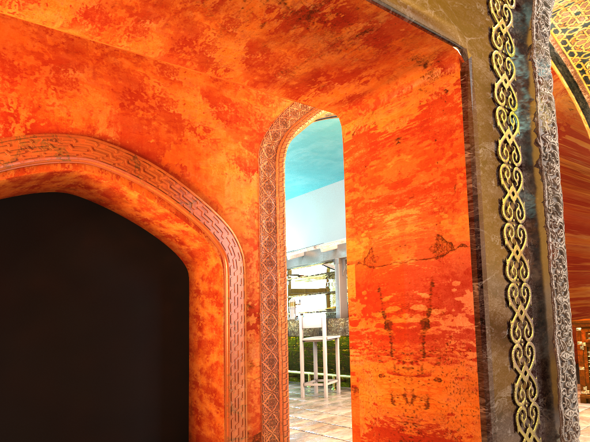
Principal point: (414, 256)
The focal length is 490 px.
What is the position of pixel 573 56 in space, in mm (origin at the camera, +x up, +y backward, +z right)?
(2355, -5771, 1844)

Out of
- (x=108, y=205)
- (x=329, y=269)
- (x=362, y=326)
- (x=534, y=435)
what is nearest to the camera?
(x=534, y=435)

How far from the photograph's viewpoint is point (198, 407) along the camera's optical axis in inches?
201

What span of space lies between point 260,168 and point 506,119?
322cm

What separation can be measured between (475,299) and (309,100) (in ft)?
5.66

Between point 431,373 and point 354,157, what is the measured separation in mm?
1546

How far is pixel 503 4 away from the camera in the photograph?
9.88 feet

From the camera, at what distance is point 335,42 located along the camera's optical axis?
2533mm

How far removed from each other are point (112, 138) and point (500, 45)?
3.43m

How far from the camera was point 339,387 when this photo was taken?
818cm

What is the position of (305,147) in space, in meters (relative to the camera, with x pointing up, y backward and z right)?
(2.03, -9.16, -2.06)

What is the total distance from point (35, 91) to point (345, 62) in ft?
9.53

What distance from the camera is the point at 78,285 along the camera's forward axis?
4.67 metres

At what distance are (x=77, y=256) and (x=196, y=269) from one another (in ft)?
3.50

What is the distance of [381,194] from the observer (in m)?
3.14

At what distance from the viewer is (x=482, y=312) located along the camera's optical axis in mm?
2564

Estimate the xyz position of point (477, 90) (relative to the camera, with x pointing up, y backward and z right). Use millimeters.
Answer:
(921, -2728, 343)

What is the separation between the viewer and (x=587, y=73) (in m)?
5.92

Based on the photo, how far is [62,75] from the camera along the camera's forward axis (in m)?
4.06

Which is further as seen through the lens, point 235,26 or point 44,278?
point 44,278

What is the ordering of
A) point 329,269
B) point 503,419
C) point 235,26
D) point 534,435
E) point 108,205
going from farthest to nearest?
point 329,269 > point 108,205 > point 534,435 > point 503,419 > point 235,26

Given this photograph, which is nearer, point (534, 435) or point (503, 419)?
point (503, 419)

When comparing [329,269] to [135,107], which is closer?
[135,107]
